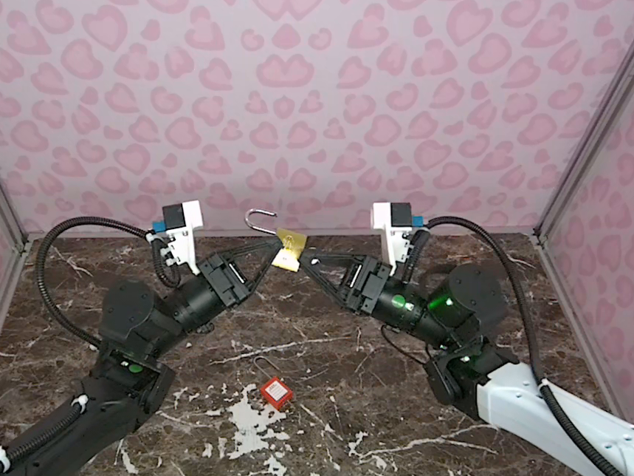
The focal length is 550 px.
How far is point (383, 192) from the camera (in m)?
1.191
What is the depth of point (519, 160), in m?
1.127
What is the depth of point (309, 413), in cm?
95.7
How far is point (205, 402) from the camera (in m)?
0.973
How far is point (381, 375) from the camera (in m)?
1.000
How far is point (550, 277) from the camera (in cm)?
117.3
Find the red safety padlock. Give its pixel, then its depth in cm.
(275, 392), 96.0 cm
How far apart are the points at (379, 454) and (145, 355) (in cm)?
49.2
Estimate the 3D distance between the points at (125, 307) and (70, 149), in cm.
64.5
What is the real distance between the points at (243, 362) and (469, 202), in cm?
61.6
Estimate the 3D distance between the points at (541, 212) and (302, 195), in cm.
54.3
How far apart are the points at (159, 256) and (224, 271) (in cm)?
7.9
